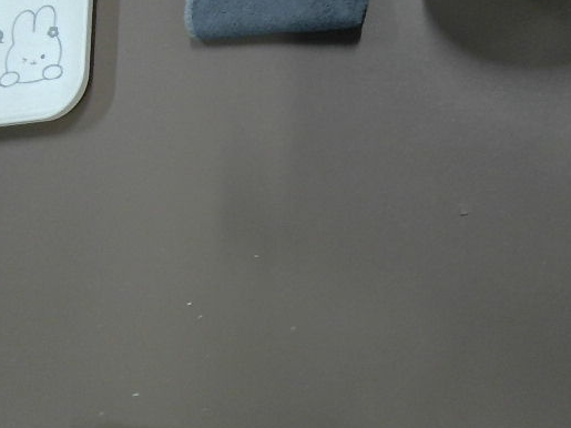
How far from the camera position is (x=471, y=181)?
0.291 meters

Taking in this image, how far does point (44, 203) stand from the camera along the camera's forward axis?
0.386 metres

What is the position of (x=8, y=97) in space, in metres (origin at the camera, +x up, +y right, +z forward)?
(0.092, -0.216, 0.408)

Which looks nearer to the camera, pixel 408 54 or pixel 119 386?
pixel 408 54

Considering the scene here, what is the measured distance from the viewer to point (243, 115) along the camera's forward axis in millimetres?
343

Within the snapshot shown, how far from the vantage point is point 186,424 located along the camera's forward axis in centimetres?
32.9

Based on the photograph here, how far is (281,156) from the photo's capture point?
33.1cm

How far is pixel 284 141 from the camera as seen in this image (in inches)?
13.05

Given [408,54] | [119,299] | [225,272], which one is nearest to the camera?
[408,54]

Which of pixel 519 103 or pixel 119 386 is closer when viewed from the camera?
pixel 519 103

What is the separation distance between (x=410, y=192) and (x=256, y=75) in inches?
5.14

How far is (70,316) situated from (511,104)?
12.62 inches

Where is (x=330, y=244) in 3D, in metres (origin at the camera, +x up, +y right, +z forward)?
(-0.019, 0.028, 0.313)

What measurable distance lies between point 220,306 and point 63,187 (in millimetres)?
152

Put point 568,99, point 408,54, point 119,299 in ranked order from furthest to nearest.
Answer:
point 119,299 > point 408,54 > point 568,99

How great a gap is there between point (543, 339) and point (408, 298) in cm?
7.4

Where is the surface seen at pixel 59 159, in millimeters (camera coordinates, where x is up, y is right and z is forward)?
(41, -167, 387)

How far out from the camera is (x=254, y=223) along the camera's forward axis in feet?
1.087

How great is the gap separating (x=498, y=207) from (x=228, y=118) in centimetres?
18.1

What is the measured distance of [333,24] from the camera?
12.66 inches

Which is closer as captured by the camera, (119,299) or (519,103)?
(519,103)

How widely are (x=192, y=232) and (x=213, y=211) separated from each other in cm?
2.0

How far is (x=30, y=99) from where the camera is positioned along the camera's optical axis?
40.0 centimetres
